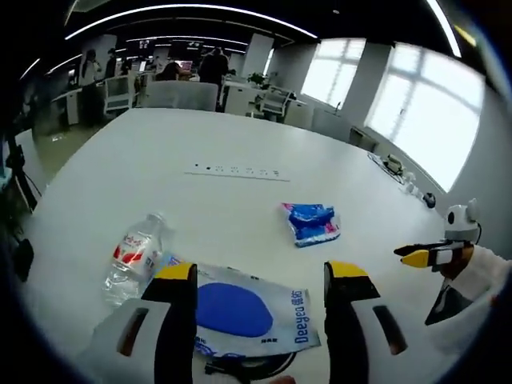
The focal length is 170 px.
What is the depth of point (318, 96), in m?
3.35
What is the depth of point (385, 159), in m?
1.23
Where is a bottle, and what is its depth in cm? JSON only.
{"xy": [138, 252], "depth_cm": 15.6}
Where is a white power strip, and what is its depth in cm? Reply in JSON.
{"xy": [232, 171], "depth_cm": 44.1}
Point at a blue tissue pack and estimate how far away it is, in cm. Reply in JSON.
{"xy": [314, 223], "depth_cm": 34.8}
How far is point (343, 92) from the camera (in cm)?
264.1
